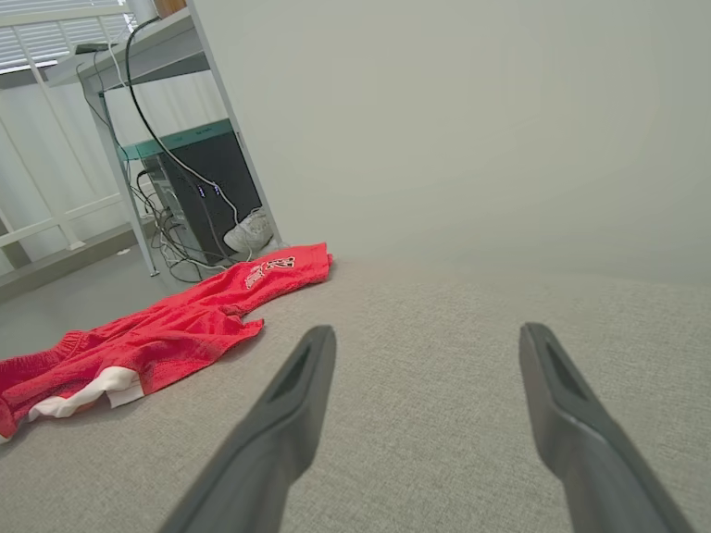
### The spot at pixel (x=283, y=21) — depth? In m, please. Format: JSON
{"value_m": 0.832}

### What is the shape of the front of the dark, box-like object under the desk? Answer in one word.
Rectangular

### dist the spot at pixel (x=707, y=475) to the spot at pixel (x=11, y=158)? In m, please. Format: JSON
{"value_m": 2.489}

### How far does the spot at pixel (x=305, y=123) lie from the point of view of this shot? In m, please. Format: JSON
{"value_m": 0.910}

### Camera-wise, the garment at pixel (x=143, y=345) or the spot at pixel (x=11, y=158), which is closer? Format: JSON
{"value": "garment at pixel (x=143, y=345)"}

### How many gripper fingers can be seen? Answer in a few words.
Two gripper fingers

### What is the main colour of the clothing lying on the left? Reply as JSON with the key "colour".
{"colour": "red"}

